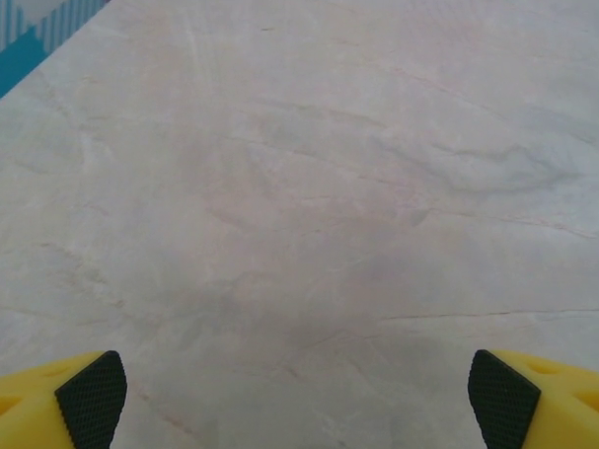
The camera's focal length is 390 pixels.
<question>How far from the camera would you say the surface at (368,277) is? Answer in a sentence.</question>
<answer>The depth at the surface at (368,277) is 6.4 inches.</answer>
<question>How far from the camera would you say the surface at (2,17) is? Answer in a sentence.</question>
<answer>The depth at the surface at (2,17) is 10.8 inches.</answer>
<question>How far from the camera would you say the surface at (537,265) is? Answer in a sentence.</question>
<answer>The depth at the surface at (537,265) is 6.4 inches.</answer>
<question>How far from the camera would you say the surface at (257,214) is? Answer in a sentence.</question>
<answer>The depth at the surface at (257,214) is 7.1 inches.</answer>
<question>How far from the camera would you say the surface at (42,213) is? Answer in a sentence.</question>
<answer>The depth at the surface at (42,213) is 7.2 inches.</answer>
